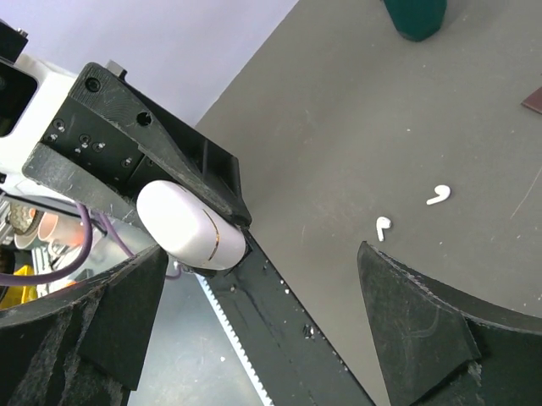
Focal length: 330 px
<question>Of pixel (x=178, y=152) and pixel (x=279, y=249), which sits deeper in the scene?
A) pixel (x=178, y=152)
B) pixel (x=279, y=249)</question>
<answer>B</answer>
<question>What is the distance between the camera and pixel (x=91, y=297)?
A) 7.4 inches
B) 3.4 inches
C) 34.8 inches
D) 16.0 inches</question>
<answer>B</answer>
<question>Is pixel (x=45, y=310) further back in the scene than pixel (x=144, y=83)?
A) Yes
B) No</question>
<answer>B</answer>
